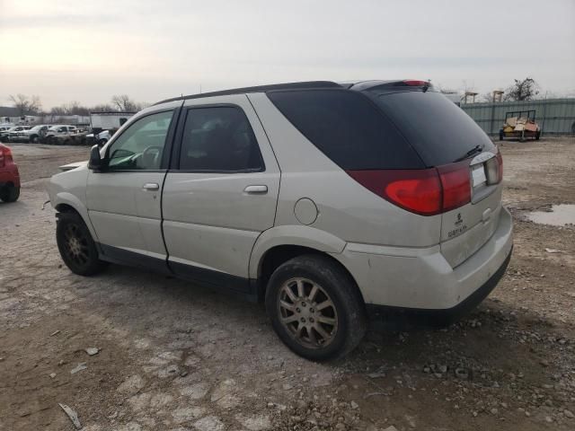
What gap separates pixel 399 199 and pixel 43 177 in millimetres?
14533

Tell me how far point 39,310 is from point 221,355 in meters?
1.99

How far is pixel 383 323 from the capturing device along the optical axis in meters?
2.70

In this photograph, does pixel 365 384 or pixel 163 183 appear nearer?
pixel 365 384

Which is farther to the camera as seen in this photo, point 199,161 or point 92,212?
point 92,212

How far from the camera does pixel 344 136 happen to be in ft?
8.86

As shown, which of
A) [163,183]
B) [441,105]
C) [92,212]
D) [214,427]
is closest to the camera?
[214,427]

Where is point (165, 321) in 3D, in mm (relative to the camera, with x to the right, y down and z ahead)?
(-1026, 890, 3746)

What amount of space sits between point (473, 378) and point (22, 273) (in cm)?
472

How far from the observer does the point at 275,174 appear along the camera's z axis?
293 cm

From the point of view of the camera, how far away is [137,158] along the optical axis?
3.94 meters

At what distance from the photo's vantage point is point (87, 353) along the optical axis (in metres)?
3.28

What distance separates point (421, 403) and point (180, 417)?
1.41 meters

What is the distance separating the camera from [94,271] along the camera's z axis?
477cm

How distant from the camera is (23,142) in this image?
42.0 metres

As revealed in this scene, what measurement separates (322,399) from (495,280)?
139 cm

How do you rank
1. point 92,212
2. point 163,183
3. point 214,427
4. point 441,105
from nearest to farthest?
point 214,427, point 441,105, point 163,183, point 92,212

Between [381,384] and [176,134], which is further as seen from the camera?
[176,134]

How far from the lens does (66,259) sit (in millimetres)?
4902

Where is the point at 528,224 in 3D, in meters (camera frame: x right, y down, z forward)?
(3.42, 0.13, 6.30)

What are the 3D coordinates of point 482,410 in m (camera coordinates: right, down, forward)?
(1.11, 1.11, 2.52)

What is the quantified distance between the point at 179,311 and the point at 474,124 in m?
2.86

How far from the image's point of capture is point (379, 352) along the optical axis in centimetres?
315
